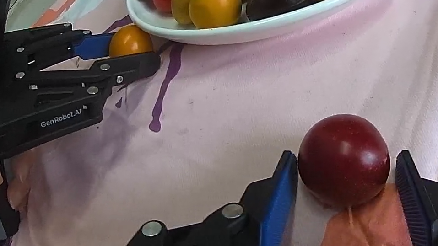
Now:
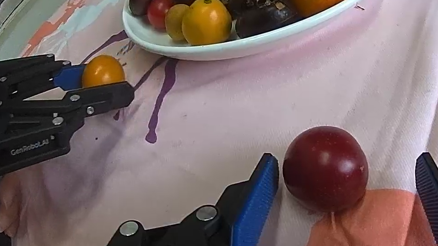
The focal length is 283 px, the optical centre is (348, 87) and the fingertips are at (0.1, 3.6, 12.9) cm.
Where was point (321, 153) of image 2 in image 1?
[342, 143]
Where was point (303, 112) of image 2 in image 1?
[318, 98]
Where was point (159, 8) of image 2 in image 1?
out of view
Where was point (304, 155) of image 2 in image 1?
[322, 145]
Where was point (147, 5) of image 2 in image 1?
out of view
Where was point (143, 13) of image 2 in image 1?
out of view
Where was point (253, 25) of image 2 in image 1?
[265, 7]
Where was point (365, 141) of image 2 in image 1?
[385, 131]
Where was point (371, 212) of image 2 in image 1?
[391, 207]
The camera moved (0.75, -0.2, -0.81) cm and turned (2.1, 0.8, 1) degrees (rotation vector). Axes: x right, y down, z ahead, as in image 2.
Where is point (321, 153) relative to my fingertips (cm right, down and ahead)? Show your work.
Same point in image 1: (342, 143)
Lens distortion: small
Without the rotation = (342, 143) rotated by (-2.1, -0.8, -1) degrees = (339, 154)
Parallax in x = 339 − 321 = 18 px
Pixels from centre = 339 − 348 = -9 px
Depth = (focal length × move right − pixels from centre × move ahead) ÷ parallax = (283 × 0.75 − (-9) × (-0.81)) ÷ 18 = (212.25 − 7.29) ÷ 18 = 204.96 ÷ 18 = 11.4 cm
Right of the camera = (x − centre x) × depth ÷ focal length = (321 − 348) × 11.4 ÷ 283 = -1.1 cm
Down from the camera = (y − centre y) × depth ÷ focal length = (153 − 87) × 11.4 ÷ 283 = 2.7 cm
From the fingertips = (right, down, depth) − fingertips = (-1.1, 2.7, 11.4) − (0.1, 3.6, 12.9) = (-1.2, -0.9, -1.5) cm
Between the fingers? maybe
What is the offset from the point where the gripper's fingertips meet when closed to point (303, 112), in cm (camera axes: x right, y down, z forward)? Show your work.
Same point in image 1: (318, 98)
Lens distortion: too large to triangulate
Depth by eye ≈ 16.4 cm
Right of the camera = (x − centre x) × depth ÷ focal length = (303 − 348) × 16.4 ÷ 283 = -2.6 cm
Down from the camera = (y − centre y) × depth ÷ focal length = (112 − 87) × 16.4 ÷ 283 = 1.4 cm
From the fingertips = (right, down, depth) − fingertips = (-2.6, 1.4, 16.4) − (0.1, 3.6, 12.9) = (-2.7, -2.2, 3.5) cm
Between the fingers? no
